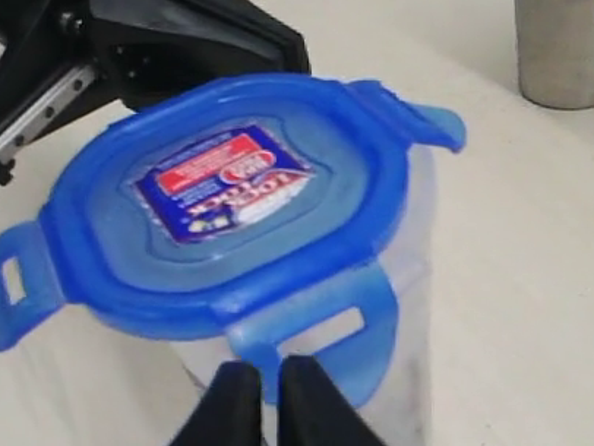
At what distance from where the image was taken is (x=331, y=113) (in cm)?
17.5

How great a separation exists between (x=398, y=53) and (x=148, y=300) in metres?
0.421

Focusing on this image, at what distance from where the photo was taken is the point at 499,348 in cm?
33.8

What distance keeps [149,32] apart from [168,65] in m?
0.018

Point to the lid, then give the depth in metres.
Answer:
(228, 202), 0.158 metres

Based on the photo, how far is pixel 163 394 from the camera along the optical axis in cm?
34.5

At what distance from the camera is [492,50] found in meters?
0.510

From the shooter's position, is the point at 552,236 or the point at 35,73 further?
the point at 552,236

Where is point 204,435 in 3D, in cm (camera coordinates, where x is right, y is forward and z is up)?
(-1.1, 8.8, -2.6)

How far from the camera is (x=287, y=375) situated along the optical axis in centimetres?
10.7

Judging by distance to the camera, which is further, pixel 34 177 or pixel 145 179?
pixel 34 177

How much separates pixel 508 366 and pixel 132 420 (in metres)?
0.175

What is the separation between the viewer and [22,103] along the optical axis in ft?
0.767

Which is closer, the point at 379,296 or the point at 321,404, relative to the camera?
the point at 321,404

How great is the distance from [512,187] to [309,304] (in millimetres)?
296

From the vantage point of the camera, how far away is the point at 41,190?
1.563 ft

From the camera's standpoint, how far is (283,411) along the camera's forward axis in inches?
3.98

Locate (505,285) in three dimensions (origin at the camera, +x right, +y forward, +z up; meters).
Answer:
(0.102, 0.364, -0.031)
